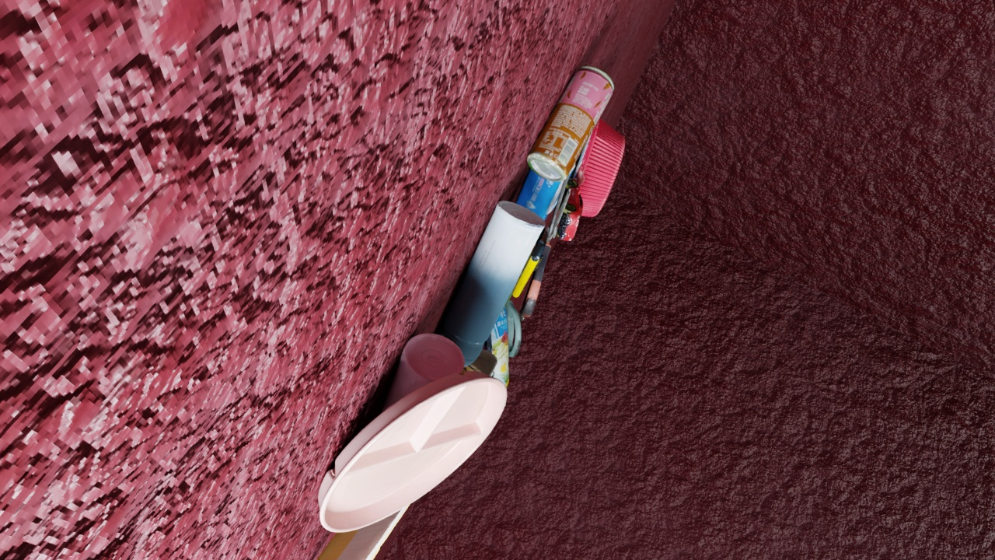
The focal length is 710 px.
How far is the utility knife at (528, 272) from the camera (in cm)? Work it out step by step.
Edge pixels: (544, 241), (514, 298)
True size parallel to the image plane ≈ 8.5 cm
Size in the image = √((544 − 514)² + (298 − 241)²) = 64 px
Depth = focal length × true size / size in the image = 710 × 8.5 / 64 = 94.3 cm
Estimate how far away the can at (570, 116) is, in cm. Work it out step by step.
Edge pixels: (600, 69), (542, 178)
True size parallel to the image plane ≈ 15.8 cm
Size in the image = √((600 − 542)² + (178 − 69)²) = 123 px
Depth = focal length × true size / size in the image = 710 × 15.8 / 123 = 91.2 cm
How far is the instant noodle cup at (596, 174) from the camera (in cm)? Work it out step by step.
Edge pixels: (613, 129), (582, 215)
True size parallel to the image plane ≈ 14.4 cm
Size in the image = √((613 − 582)² + (215 − 129)²) = 91 px
Depth = focal length × true size / size in the image = 710 × 14.4 / 91 = 112.4 cm
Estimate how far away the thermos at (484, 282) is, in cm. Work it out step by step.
Edge pixels: (524, 206), (456, 345)
True size parallel to the image plane ≈ 19.3 cm
Size in the image = √((524 − 456)² + (345 − 206)²) = 155 px
Depth = focal length × true size / size in the image = 710 × 19.3 / 155 = 88.4 cm
